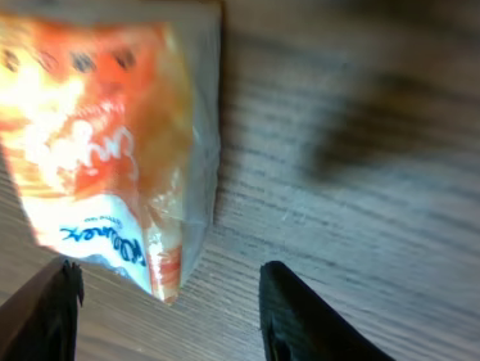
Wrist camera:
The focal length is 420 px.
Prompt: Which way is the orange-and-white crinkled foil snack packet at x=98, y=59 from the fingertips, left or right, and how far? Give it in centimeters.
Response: Left by 1.5 centimetres

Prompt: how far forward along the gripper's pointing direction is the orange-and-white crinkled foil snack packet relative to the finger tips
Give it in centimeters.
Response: 0.7 centimetres

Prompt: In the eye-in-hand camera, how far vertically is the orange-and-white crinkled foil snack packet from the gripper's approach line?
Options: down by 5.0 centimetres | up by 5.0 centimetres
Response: up by 5.0 centimetres

